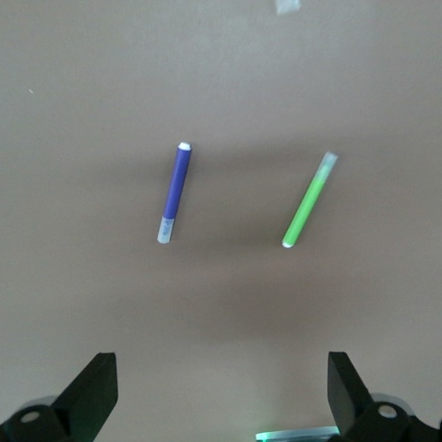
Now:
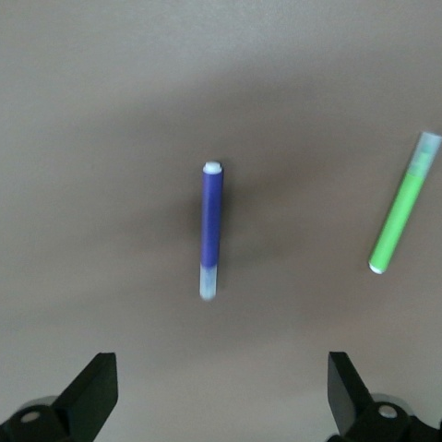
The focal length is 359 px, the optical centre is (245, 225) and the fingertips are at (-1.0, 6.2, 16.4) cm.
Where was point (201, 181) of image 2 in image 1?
[175, 154]
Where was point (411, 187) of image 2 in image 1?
[314, 188]
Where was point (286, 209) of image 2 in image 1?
[230, 187]
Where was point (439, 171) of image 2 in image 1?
[336, 180]
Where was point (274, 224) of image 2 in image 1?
[220, 197]
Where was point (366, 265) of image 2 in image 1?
[281, 239]
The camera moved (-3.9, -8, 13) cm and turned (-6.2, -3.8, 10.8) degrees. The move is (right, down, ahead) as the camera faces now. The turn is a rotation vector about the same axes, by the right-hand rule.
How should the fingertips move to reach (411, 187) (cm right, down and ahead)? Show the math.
Same point in image 1: (314, 188)
Lens distortion: small
Without the rotation = (314, 188) rotated by (6.2, 3.8, -10.8) degrees = (328, 132)
Disparity in x = 328 - 411 = -83 px
Pixels from centre = 328 - 245 = 83 px
Depth = (focal length · move right - pixels from centre · move ahead) / disparity = (359 · (-3.9) - 83 · 13) / (-83) = (-1400.1 - 1079) / (-83) = -2479.1 / (-83) = 29.9 cm
Right of the camera = (x - centre x) · depth / focal length = (411 - 245) · 29.9 / 359 = 13.8 cm
Down from the camera = (y - centre y) · depth / focal length = (187 - 225) · 29.9 / 359 = -3.2 cm
From the fingertips = (right, down, depth) - fingertips = (13.8, -3.2, 29.9) - (-1.0, 6.2, 16.4) = (14.8, -9.4, 13.5) cm
Would closing now pinch that exact spot? no
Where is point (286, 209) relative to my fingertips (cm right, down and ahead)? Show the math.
Same point in image 1: (230, 187)
Lens distortion: small
Without the rotation = (230, 187) rotated by (6.2, 3.8, -10.8) degrees = (243, 149)
Disparity in y = 149 - 209 = -60 px
Pixels from centre = 149 - 225 = -76 px
Depth = (focal length · move down - pixels from centre · move ahead) / disparity = (359 · (-8) - (-76) · 13) / (-60) = (-2872 - (-988)) / (-60) = -1884 / (-60) = 31.4 cm
Right of the camera = (x - centre x) · depth / focal length = (286 - 245) · 31.4 / 359 = 3.6 cm
Down from the camera = (y - centre y) · depth / focal length = (209 - 225) · 31.4 / 359 = -1.4 cm
From the fingertips = (right, down, depth) - fingertips = (3.6, -1.4, 31.4) - (-1.0, 6.2, 16.4) = (4.6, -7.6, 15.0) cm
Would closing now pinch that exact spot? no
